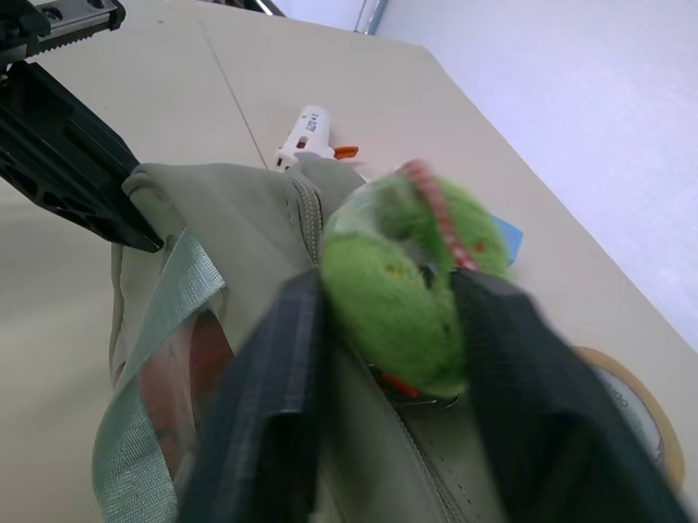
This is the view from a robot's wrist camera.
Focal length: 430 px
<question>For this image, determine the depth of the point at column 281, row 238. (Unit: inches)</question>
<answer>Close to 5 inches.</answer>
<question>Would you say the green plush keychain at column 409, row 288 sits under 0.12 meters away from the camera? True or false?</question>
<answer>True</answer>
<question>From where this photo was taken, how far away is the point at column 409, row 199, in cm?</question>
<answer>Roughly 10 centimeters from the viewpoint.</answer>
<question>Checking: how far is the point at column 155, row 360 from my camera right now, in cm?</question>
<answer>The point at column 155, row 360 sits about 14 centimeters away.</answer>
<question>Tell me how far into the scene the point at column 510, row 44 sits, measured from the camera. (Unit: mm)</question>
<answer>Close to 755 millimeters.</answer>
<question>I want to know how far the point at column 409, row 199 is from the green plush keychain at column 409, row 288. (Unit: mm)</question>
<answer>It's about 27 millimeters.</answer>
